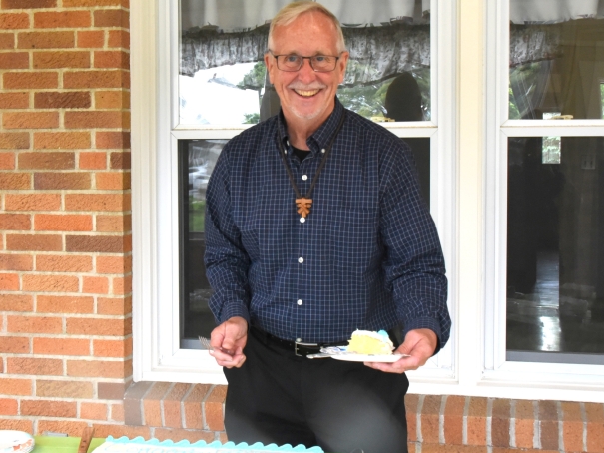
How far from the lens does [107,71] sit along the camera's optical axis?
3.06 m

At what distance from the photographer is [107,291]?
3.11 meters

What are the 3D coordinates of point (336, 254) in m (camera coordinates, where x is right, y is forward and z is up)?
(0.09, 2.26, -0.08)

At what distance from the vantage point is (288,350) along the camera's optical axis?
7.55 feet

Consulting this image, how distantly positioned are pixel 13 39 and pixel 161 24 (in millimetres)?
543

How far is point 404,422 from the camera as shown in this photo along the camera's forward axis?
93.4 inches

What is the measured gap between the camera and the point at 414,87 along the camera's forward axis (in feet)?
10.1

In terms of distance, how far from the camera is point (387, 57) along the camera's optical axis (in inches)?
122

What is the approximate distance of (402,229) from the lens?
7.37ft

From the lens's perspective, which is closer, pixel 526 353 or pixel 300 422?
pixel 300 422

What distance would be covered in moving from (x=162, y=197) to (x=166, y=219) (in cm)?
9

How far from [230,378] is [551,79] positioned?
1.57 metres

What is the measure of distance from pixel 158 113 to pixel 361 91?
0.78m

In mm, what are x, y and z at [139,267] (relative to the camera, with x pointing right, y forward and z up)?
(-620, 3191, -158)

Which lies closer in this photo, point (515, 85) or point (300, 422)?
point (300, 422)

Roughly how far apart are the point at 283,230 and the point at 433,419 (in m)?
1.05

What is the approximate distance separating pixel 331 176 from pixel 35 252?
4.58 feet

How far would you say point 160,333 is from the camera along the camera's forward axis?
3.27m

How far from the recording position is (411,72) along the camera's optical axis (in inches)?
121

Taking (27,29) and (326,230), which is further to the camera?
(27,29)

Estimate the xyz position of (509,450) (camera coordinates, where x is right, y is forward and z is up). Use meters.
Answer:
(0.73, 2.90, -0.78)
